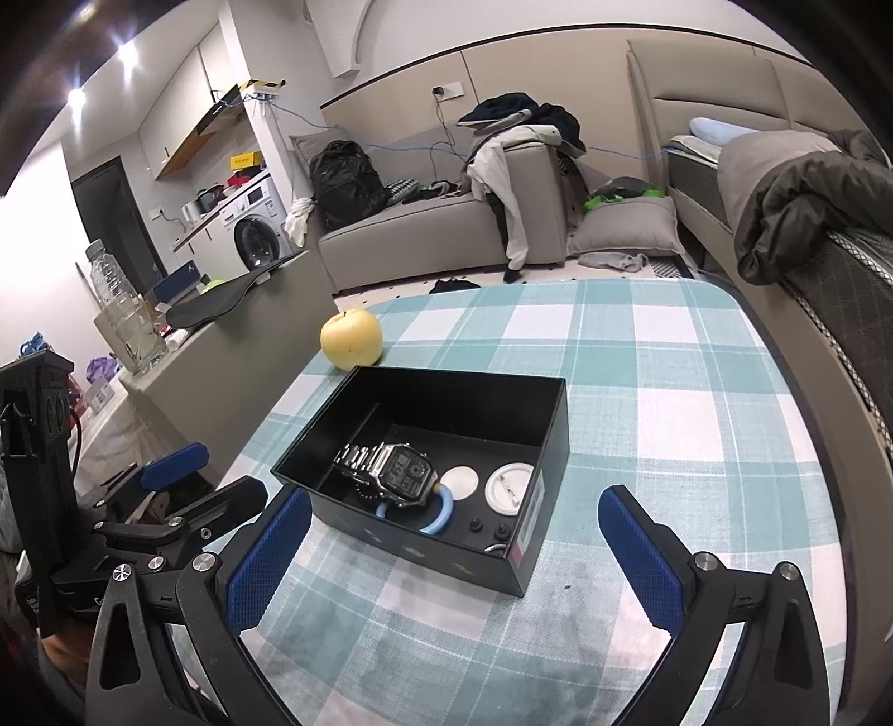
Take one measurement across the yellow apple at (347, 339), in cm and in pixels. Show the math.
Actual span ≈ 7.5 cm
Edge pixels: (320, 346), (382, 332)
Apparent span = √((382 − 320)² + (346 − 332)²) = 64 px
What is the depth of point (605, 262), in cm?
118.2
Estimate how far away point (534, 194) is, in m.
1.100
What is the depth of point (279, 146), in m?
1.395
